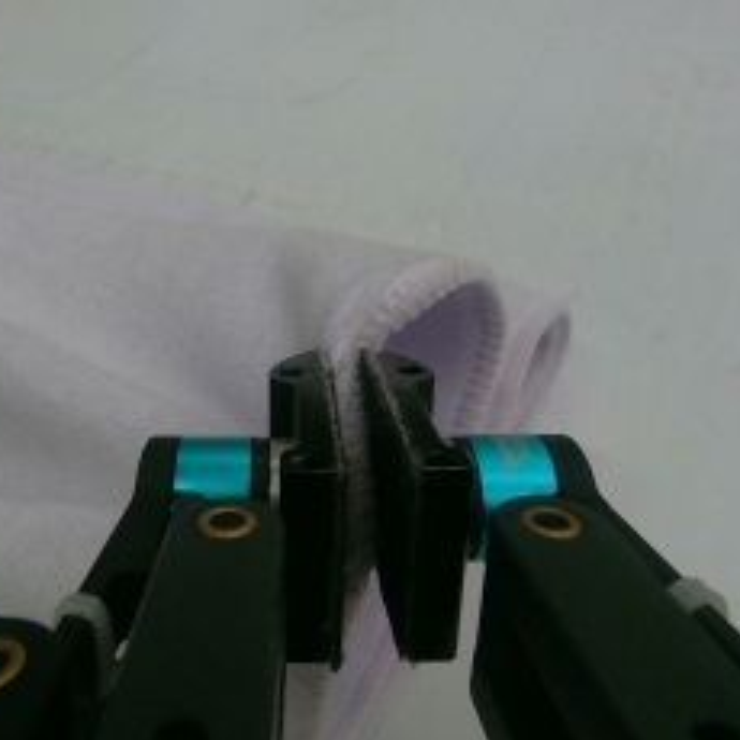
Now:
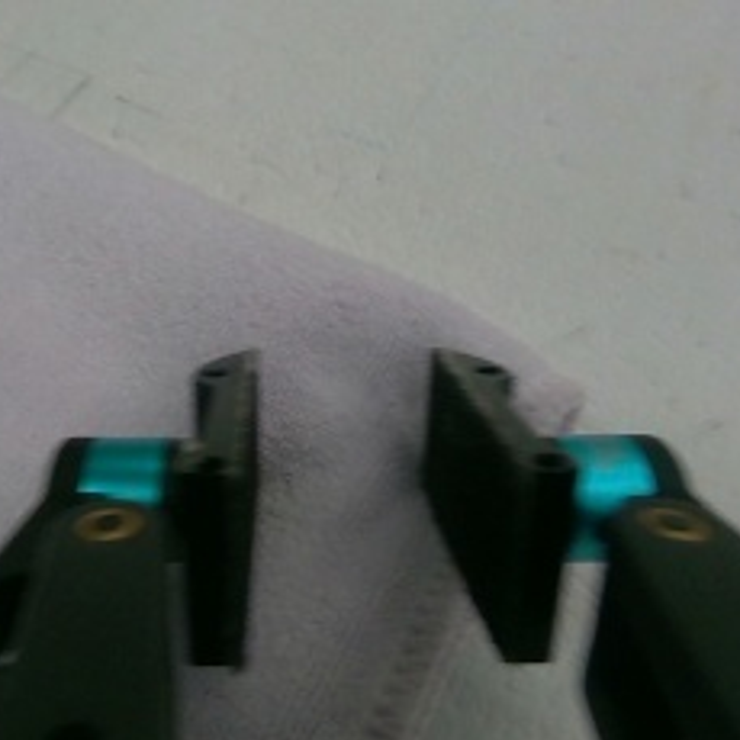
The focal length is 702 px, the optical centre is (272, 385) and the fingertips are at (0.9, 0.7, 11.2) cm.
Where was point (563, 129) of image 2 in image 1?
[555, 192]
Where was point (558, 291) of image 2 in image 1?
[558, 278]
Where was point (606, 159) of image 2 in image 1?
[582, 205]
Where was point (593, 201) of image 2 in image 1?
[576, 228]
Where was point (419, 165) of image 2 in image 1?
[467, 220]
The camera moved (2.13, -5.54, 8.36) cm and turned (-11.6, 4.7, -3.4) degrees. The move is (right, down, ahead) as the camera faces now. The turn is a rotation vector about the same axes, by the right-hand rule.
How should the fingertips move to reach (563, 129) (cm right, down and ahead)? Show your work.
In image 1: (555, 192)
Lens distortion: small
Without the rotation = (555, 192) rotated by (11.6, -4.7, 3.4) degrees = (524, 54)
Shift in y = 54 - 129 = -75 px
Pixels from centre = 54 - 385 = -331 px
Depth = (focal length * move down - pixels from centre * move ahead) / shift = (702 * (-5.54) - (-331) * 8.36) / (-75) = (-3889.08 - (-2767.16)) / (-75) = -1121.92 / (-75) = 15.0 cm
Right of the camera = (x - centre x) * depth / focal length = (563 - 272) * 15.0 / 702 = 6.2 cm
Down from the camera = (y - centre y) * depth / focal length = (129 - 385) * 15.0 / 702 = -5.5 cm
Offset = (right, down, depth) - fingertips = (6.2, -5.5, 15.0) - (0.9, 0.7, 11.2) = (5.3, -6.2, 3.8) cm
Between the fingers? no
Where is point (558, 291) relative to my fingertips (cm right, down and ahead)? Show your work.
In image 1: (558, 278)
Lens distortion: small
Without the rotation = (558, 278) rotated by (11.6, -4.7, 3.4) degrees = (515, 148)
Shift in y = 148 - 291 = -143 px
Pixels from centre = 148 - 385 = -237 px
Depth = (focal length * move down - pixels from centre * move ahead) / shift = (702 * (-5.54) - (-237) * 8.36) / (-143) = (-3889.08 - (-1981.32)) / (-143) = -1907.76 / (-143) = 13.3 cm
Right of the camera = (x - centre x) * depth / focal length = (558 - 272) * 13.3 / 702 = 5.4 cm
Down from the camera = (y - centre y) * depth / focal length = (291 - 385) * 13.3 / 702 = -1.8 cm
Offset = (right, down, depth) - fingertips = (5.4, -1.8, 13.3) - (0.9, 0.7, 11.2) = (4.5, -2.5, 2.1) cm
Between the fingers? no
